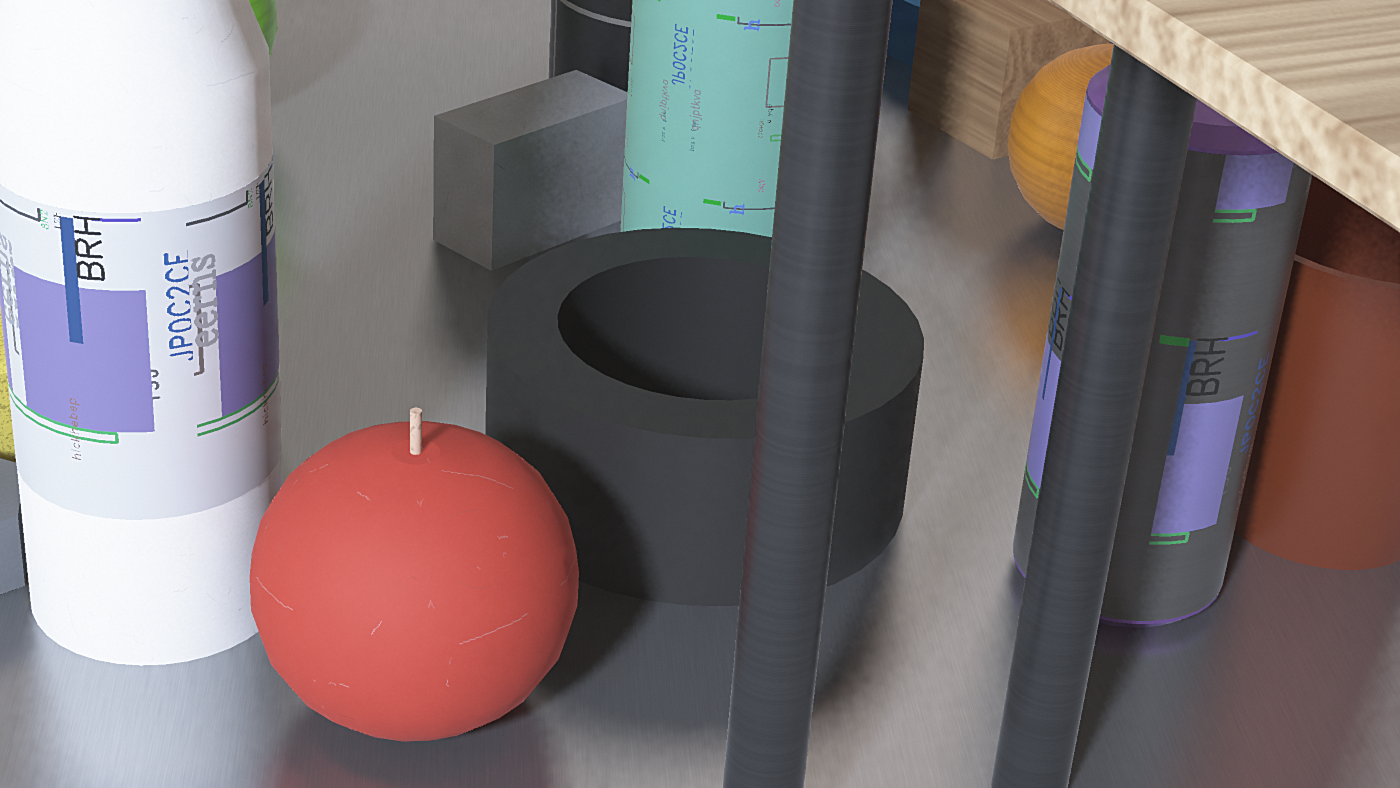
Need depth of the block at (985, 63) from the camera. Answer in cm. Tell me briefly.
It's roughly 79.1 centimeters from the lens.

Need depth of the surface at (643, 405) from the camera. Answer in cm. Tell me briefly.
It's roughly 54.3 centimeters from the lens.

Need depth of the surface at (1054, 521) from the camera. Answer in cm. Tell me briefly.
It's roughly 46.2 centimeters from the lens.

